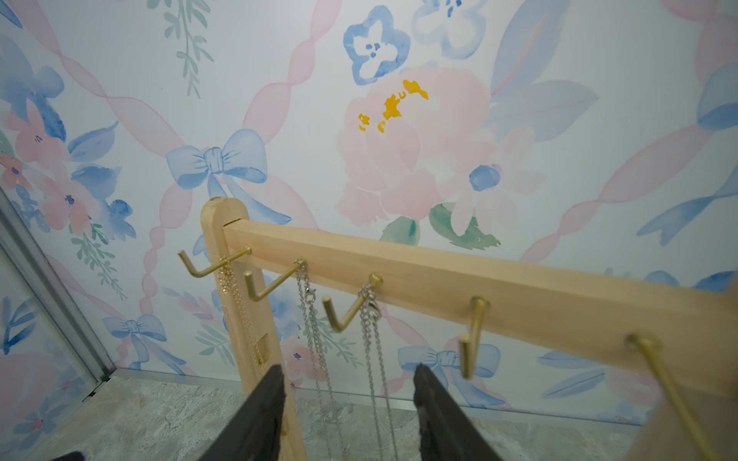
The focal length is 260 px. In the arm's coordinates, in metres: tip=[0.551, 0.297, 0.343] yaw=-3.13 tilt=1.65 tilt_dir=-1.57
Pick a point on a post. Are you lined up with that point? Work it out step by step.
Post: at (224, 210)
Where the gripper would land if it went straight down: (354, 377)
Offset right in the picture ≈ -0.074 m
Offset up in the picture ≈ 0.080 m
Picture right, in the arm's axes = (cos(yaw), sin(yaw)) = (cos(-3.13), sin(-3.13)) = (-1.000, -0.012)
Picture up, in the arm's axes = (-sin(yaw), cos(yaw)) = (0.012, -1.000)
Move = offset right * picture right + offset up * picture up = -0.074 * (-1.000, -0.012) + 0.080 * (0.012, -1.000) = (0.075, -0.079) m
Goal = tip + move = (0.551, 0.297) + (0.075, -0.079) = (0.626, 0.218) m
Distance to move = sqrt(0.075^2 + (-0.079)^2) = 0.109 m
Lined up (within 0.02 m)? 0.109 >= 0.02, so no
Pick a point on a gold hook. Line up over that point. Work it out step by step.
Gold hook: at (375, 279)
Where the gripper would land if it went straight down: (354, 377)
Offset right in the picture ≈ 0.011 m
Offset up in the picture ≈ 0.026 m
Picture right, in the arm's axes = (cos(yaw), sin(yaw)) = (cos(-3.13), sin(-3.13)) = (-1.000, -0.012)
Picture up, in the arm's axes = (-sin(yaw), cos(yaw)) = (0.012, -1.000)
Move = offset right * picture right + offset up * picture up = 0.011 * (-1.000, -0.012) + 0.026 * (0.012, -1.000) = (-0.011, -0.026) m
Goal = tip + move = (0.551, 0.297) + (-0.011, -0.026) = (0.540, 0.271) m
Distance to move = sqrt((-0.011)^2 + (-0.026)^2) = 0.028 m
Already lined up (within 0.02 m)? 0.028 >= 0.02, so no
